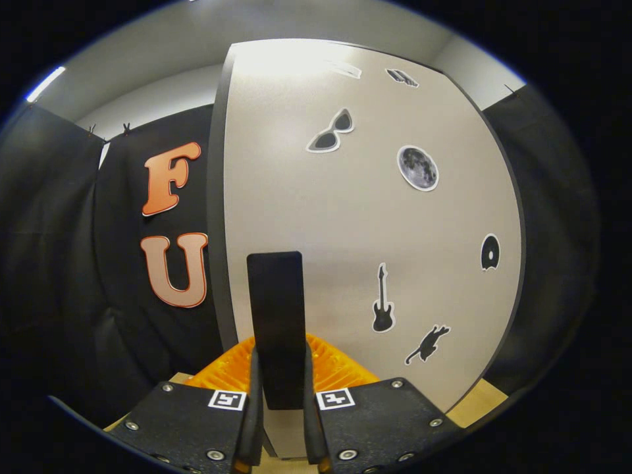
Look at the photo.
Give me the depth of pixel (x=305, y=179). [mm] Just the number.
156
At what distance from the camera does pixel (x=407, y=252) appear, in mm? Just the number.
165
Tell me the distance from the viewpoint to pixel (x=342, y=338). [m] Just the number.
0.15
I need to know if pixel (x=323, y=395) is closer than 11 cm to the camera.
Yes.
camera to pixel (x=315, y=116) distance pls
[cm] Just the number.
16
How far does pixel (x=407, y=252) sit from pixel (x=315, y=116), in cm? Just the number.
15
